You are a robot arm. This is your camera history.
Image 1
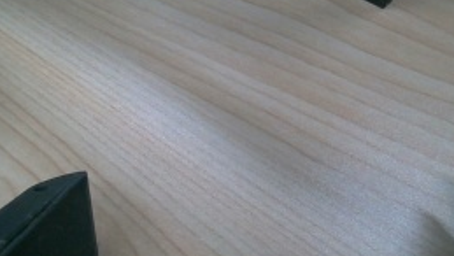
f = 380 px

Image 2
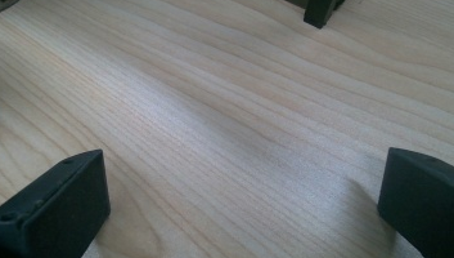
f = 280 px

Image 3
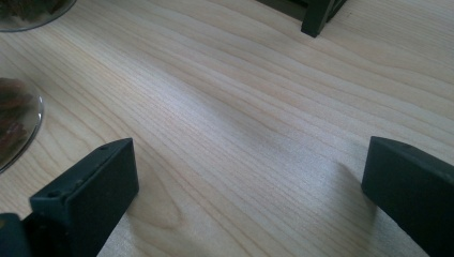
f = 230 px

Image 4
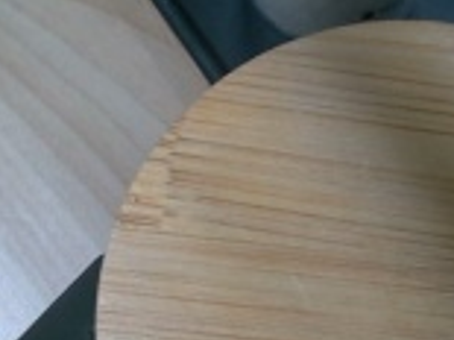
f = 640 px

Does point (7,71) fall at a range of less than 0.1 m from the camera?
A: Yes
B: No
B
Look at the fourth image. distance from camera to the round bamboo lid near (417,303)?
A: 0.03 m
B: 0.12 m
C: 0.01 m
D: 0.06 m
D
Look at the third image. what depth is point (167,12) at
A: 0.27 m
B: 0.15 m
B
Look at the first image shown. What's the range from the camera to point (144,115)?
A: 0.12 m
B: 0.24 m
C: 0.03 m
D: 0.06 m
A
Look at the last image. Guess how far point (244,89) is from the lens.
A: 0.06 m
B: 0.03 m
A
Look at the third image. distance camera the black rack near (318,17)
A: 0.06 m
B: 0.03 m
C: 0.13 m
C
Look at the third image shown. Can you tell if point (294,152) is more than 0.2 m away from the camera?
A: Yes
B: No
B
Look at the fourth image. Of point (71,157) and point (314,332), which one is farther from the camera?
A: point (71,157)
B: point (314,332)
A
